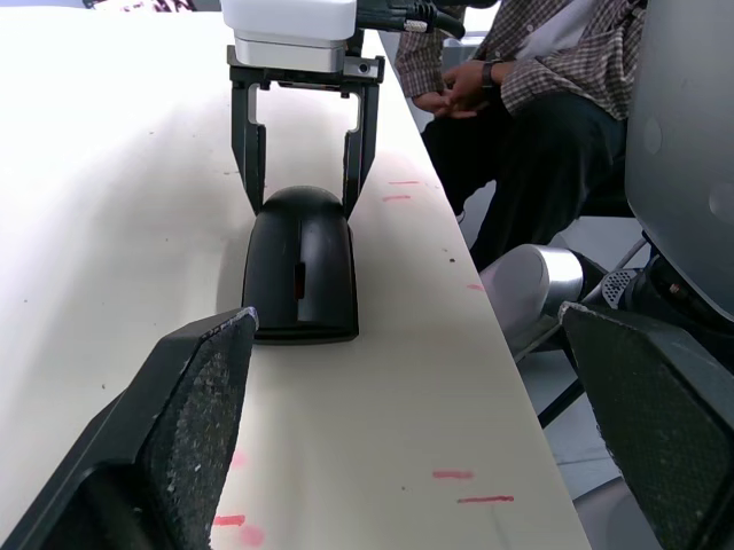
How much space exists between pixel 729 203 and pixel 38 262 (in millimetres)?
373

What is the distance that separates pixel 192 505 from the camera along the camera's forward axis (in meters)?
0.066

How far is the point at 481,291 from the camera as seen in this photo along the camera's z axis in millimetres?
258

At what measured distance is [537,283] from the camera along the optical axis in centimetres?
43.5

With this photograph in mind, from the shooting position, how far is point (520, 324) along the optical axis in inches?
18.11

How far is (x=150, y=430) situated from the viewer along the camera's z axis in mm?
57

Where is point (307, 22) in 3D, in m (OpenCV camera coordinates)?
(-0.020, -0.084, 0.148)

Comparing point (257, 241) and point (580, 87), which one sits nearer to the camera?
point (257, 241)

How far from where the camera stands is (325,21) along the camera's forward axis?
0.148 m

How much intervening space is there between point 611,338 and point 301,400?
147 millimetres

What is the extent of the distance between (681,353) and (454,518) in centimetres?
12.8

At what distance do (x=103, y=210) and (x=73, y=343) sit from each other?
0.383 feet

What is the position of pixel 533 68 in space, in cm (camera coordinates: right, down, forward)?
(32.5, -40.3, 87.1)

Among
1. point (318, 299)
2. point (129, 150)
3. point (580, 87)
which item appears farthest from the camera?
point (580, 87)

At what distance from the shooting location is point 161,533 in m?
0.059

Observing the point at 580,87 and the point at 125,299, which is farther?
the point at 580,87

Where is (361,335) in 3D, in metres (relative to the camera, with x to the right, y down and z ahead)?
(-0.003, 0.031, 0.232)

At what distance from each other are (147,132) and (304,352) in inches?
11.15

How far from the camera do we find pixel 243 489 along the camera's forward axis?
0.568 feet

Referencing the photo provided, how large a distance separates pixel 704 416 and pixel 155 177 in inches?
13.93

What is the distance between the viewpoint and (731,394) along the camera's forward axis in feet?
0.205

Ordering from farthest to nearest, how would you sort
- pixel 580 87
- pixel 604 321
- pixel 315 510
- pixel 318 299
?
pixel 580 87 > pixel 318 299 > pixel 315 510 > pixel 604 321
